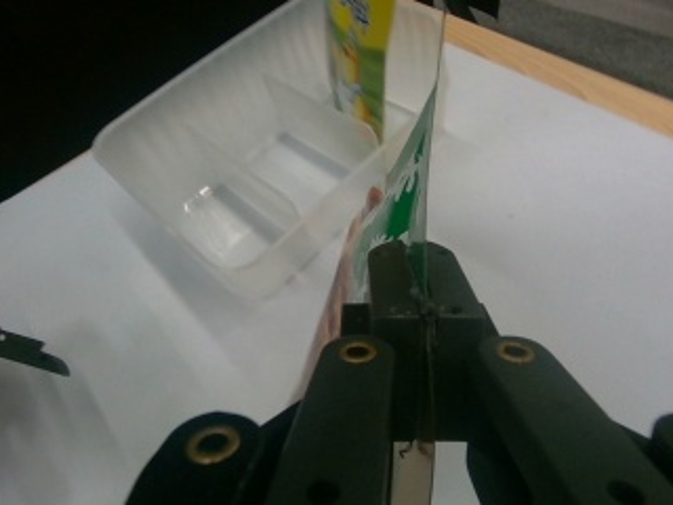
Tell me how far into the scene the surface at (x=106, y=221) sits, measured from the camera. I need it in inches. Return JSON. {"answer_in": 16.1}
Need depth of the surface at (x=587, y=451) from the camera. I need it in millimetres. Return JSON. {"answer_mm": 49}
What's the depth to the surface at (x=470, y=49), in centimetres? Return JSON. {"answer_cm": 45.8}
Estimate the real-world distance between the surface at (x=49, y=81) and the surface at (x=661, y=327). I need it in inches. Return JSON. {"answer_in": 51.3}
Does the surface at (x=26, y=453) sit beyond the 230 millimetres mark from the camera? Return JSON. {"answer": true}
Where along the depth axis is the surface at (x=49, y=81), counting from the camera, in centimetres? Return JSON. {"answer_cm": 111.8}
